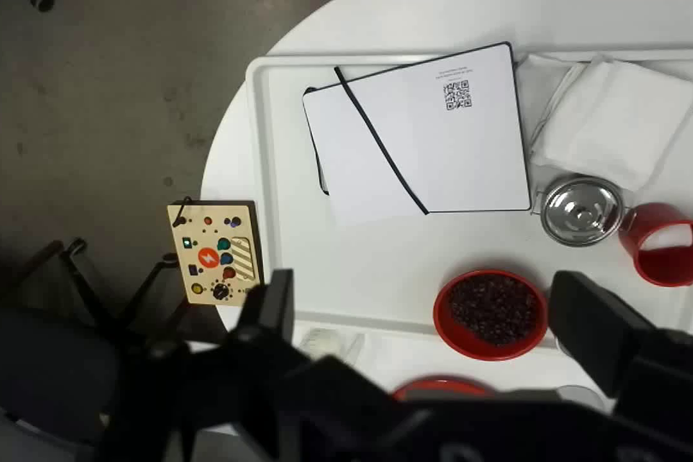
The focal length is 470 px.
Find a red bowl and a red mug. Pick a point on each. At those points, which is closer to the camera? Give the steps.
Red bowl: pixel (490, 315), depth ≈ 74.7 cm
Red mug: pixel (668, 247), depth ≈ 65.3 cm
Depths: 65.3 < 74.7
Closer: red mug
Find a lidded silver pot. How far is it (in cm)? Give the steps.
Position in the image: (583, 210)
Opposite edges: (576, 246), (587, 175)
Apparent size = √((587 − 576)² + (246 − 175)²) = 72 px
Physical size ≈ 10.5 cm
Distance from the camera = focal length × physical size ÷ apparent size = 470 × 10.5 ÷ 72 = 68.5 cm
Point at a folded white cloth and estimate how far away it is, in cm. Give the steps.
Position in the image: (622, 119)
Opposite edges: (561, 95), (664, 152)
Apparent size = √((664 − 561)² + (152 − 95)²) = 118 px
Physical size ≈ 14.9 cm
Distance from the camera = focal length × physical size ÷ apparent size = 470 × 14.9 ÷ 118 = 59.3 cm
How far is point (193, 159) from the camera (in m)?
1.653
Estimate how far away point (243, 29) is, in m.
1.433
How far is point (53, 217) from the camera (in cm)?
189.2
